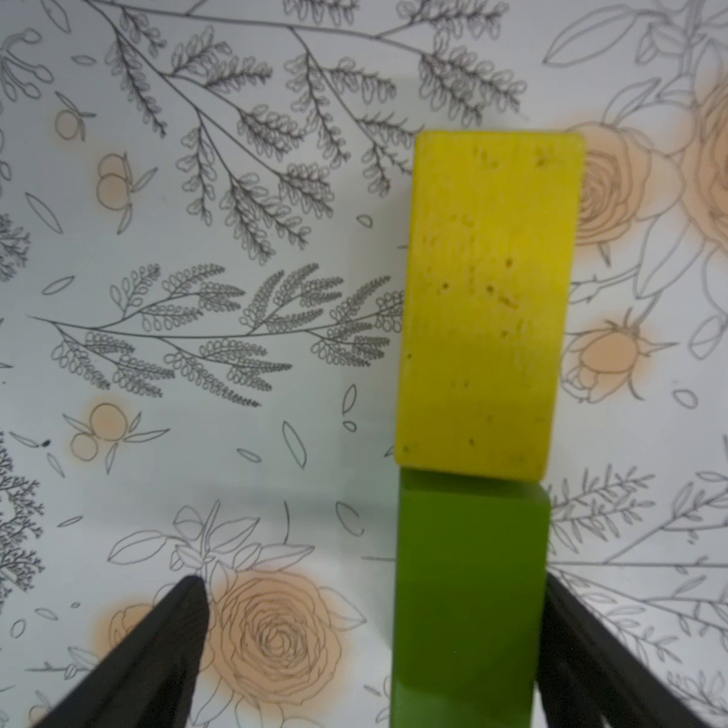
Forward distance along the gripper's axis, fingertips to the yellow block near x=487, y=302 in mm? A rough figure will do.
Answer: 9
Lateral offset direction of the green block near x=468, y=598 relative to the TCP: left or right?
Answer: right
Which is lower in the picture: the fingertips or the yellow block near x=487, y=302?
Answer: the fingertips
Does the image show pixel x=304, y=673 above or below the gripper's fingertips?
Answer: below
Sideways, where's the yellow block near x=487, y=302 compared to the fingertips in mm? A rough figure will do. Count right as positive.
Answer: 23
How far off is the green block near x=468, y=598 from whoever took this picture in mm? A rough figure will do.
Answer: 82
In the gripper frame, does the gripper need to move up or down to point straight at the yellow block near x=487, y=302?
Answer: up
